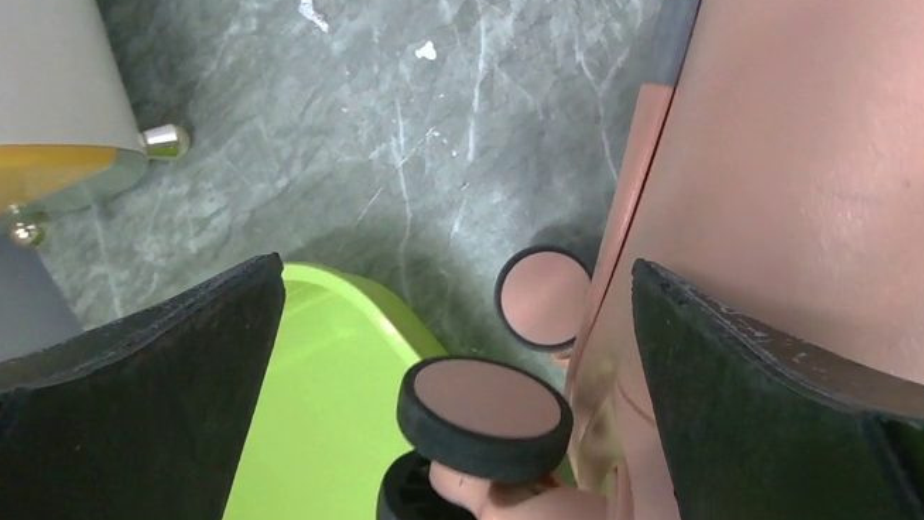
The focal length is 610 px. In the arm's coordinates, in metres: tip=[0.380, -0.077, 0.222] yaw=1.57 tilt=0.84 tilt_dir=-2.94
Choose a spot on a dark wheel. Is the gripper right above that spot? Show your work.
Dark wheel: at (483, 416)
Going straight down, the gripper lands at: (549, 204)
Gap right in the image ≈ 0.003 m
Gap up in the image ≈ -0.048 m
Image right, in the arm's axes = (cos(yaw), sin(yaw)) = (cos(1.57), sin(1.57)) = (0.001, 1.000)
Image up, in the arm's axes = (-sin(yaw), cos(yaw)) = (-1.000, 0.001)
Move = gap right × image right + gap up × image up = 0.003 × (0.001, 1.000) + (-0.048) × (-1.000, 0.001) = (0.048, 0.003) m
New position = tip + move = (0.380, -0.077) + (0.048, 0.003) = (0.428, -0.074) m
Distance to move = √(0.048² + 0.003²) = 0.048 m
Lined up (within 0.02 m)? 0.048 ≥ 0.02, so no
